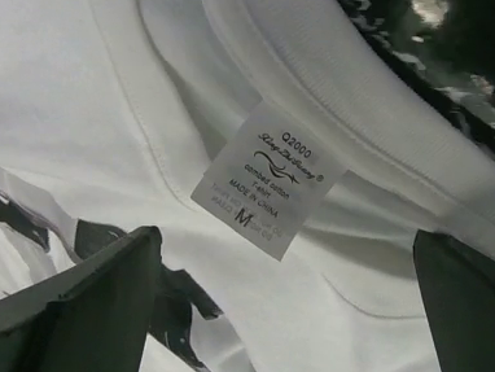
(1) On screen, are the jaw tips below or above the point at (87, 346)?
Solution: above
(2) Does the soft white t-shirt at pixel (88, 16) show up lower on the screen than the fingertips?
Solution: no
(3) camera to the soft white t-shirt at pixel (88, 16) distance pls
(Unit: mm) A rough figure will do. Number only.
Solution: 150
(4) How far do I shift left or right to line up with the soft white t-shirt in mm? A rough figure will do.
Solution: left by 59
